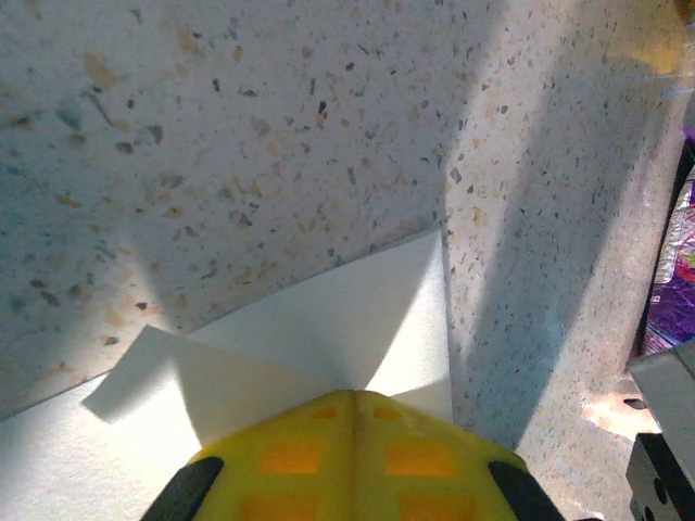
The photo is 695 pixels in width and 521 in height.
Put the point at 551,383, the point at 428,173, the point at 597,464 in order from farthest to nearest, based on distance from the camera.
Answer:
the point at 597,464, the point at 551,383, the point at 428,173

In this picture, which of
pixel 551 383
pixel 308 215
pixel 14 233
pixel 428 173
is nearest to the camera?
pixel 14 233

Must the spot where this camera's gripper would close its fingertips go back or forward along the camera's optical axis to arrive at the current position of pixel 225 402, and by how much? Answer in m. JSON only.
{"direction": "back", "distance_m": 0.019}

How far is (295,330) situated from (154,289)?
0.092ft

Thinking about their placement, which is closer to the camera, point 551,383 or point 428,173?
point 428,173

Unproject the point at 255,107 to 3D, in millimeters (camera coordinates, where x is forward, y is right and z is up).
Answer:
(70, -15, 25)

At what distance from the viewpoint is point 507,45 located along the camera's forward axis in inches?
4.51

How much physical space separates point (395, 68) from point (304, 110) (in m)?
0.03

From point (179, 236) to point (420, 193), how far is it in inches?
2.26

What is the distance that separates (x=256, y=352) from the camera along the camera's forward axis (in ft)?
0.25

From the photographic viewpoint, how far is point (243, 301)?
74 mm

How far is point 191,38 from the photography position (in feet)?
0.20

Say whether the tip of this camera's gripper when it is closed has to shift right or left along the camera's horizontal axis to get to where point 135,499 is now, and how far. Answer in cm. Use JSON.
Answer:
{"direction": "left", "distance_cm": 3.5}

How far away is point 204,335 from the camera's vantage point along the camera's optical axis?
0.229 ft

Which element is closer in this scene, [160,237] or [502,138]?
[160,237]

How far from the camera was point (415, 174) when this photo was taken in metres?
0.10

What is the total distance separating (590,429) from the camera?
221 millimetres

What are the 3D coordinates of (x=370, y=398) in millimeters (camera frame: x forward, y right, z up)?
(85, 5, -28)

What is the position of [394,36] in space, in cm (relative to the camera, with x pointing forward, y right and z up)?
(8.7, 1.0, 4.6)

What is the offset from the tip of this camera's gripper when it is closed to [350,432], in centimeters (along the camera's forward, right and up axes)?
(-2.2, -0.1, 0.5)

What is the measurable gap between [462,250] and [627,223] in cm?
14.3

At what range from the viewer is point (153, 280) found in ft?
0.21

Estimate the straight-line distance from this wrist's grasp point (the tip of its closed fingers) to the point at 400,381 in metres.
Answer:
0.02

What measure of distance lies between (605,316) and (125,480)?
0.710 feet

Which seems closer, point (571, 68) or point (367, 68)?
point (367, 68)

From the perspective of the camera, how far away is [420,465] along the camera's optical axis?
65 mm

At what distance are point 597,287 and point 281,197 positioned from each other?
0.575 ft
